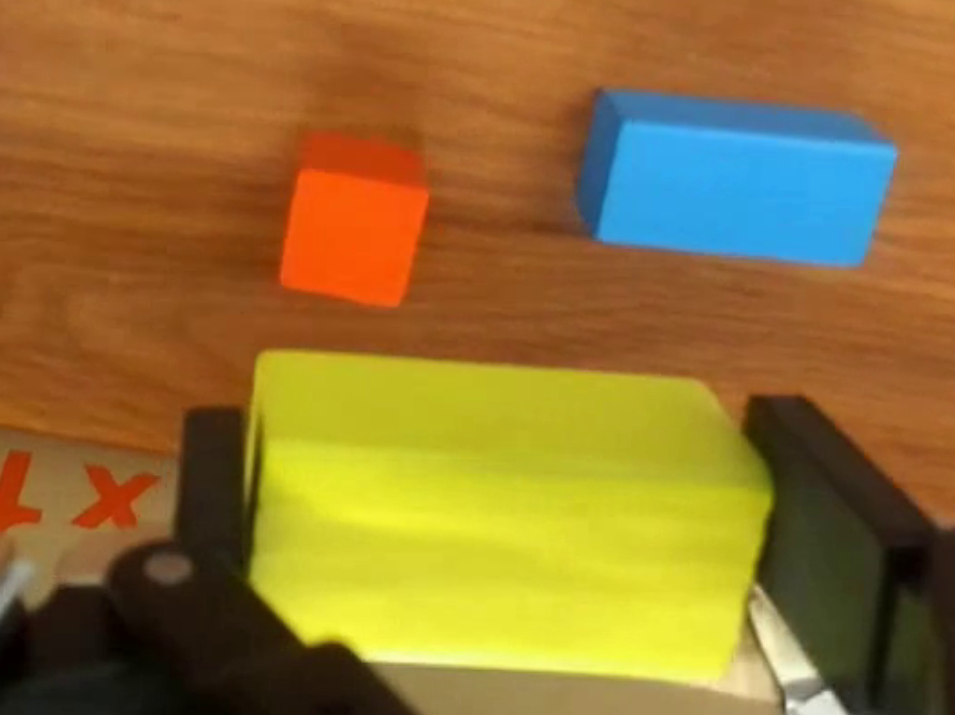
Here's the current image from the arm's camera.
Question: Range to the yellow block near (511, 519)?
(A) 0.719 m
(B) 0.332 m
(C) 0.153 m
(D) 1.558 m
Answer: C

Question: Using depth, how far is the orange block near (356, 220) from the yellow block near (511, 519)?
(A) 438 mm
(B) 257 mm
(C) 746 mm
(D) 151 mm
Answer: D

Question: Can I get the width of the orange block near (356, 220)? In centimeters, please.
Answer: 3.0 cm

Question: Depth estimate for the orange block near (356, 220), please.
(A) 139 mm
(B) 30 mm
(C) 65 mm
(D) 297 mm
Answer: D

